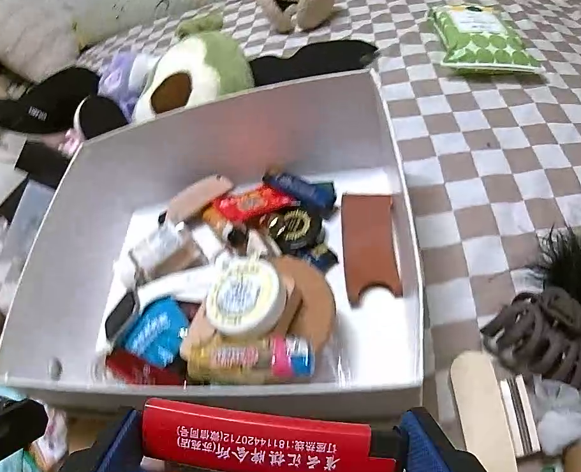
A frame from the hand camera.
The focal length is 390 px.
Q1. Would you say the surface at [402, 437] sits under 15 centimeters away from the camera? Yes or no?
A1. Yes

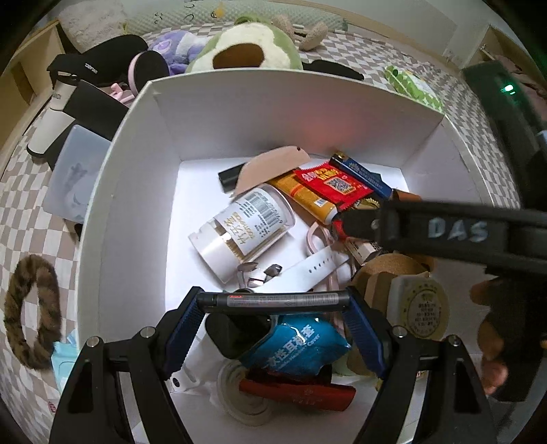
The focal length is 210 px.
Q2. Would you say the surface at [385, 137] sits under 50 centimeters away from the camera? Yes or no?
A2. Yes

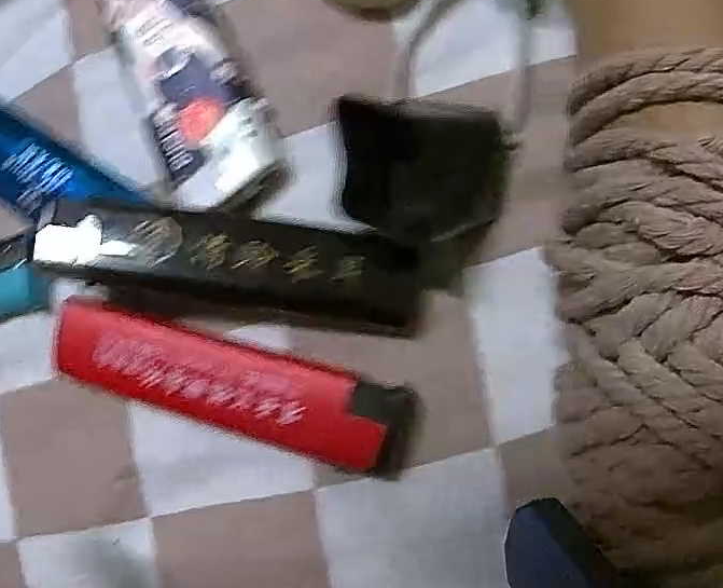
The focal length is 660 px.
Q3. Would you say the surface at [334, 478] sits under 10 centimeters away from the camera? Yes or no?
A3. No

